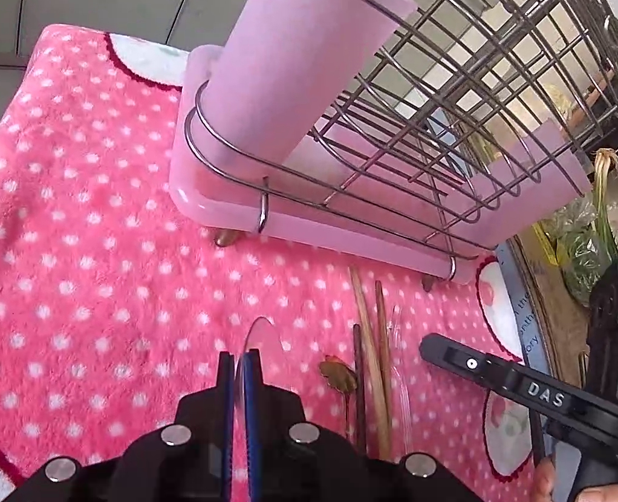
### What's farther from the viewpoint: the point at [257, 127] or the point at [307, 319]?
The point at [307, 319].

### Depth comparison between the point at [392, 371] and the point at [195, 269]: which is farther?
The point at [392, 371].

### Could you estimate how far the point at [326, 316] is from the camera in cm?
Roughly 24.0 cm.

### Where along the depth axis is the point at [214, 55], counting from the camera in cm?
Roughly 25.1 cm.

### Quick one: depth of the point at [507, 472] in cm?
Roughly 28.2 cm.

